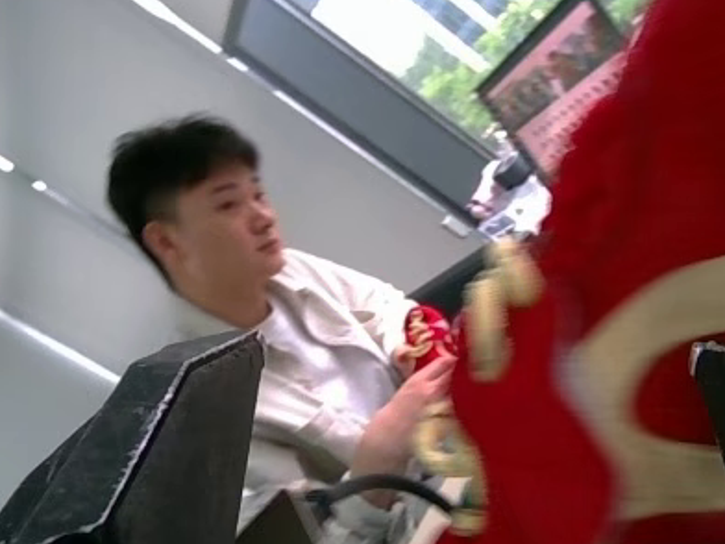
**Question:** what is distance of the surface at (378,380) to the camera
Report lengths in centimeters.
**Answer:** From where the picture was taken, the surface at (378,380) is about 96.0 centimeters away.

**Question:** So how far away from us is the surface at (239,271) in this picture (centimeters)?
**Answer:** The distance from the camera to the surface at (239,271) is 93.7 centimeters.

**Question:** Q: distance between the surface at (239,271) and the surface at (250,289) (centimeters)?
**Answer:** The 3D distance between the surface at (239,271) and the surface at (250,289) comes to 2.8 centimeters.

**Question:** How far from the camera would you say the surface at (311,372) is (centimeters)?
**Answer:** The camera sees the surface at (311,372) at a depth of 95.4 centimeters.

